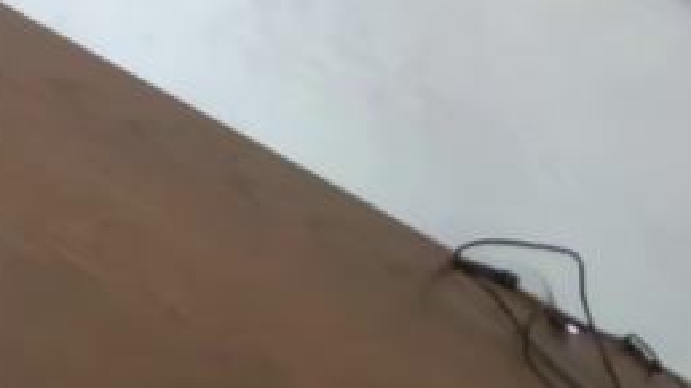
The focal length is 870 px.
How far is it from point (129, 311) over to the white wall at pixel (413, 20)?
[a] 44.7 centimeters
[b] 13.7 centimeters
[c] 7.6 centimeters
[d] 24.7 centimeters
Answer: a
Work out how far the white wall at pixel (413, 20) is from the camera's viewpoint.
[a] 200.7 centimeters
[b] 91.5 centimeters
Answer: b
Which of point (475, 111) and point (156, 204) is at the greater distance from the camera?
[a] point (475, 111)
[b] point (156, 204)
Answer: a
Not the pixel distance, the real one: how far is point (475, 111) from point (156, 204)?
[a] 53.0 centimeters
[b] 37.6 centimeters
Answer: b
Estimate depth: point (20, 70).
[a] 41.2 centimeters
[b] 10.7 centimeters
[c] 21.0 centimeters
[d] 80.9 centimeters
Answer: d
